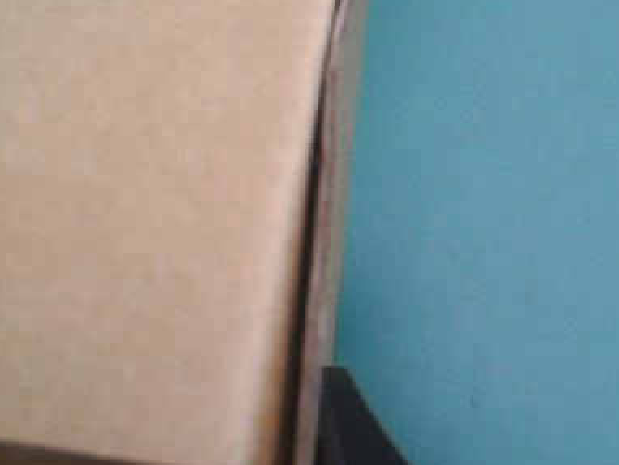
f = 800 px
- sensor-to-broad brown panel @ 34,156 distance: 0.080 m
- proximity winner the spot at pixel 203,415 vs the spot at pixel 483,68: the spot at pixel 203,415
- which nearer the spot at pixel 180,234 vs the spot at pixel 569,183: the spot at pixel 180,234
- the spot at pixel 457,294 z-depth: 0.267 m
- foreground pick, the spot at pixel 375,349 vs the spot at pixel 12,245: the spot at pixel 12,245
